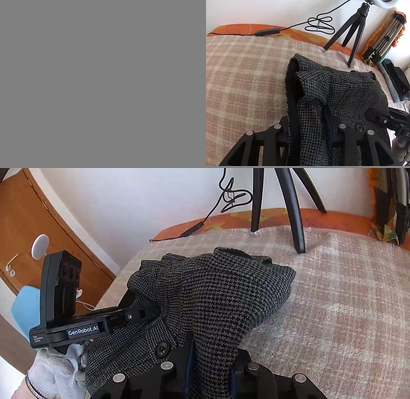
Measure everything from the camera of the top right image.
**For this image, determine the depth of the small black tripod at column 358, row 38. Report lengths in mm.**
221

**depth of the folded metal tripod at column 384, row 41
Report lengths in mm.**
272

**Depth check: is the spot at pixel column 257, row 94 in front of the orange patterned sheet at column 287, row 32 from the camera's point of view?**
Yes.

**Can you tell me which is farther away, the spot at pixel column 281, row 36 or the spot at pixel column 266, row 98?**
spot at pixel column 281, row 36

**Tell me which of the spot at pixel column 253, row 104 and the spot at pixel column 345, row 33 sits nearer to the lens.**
spot at pixel column 253, row 104

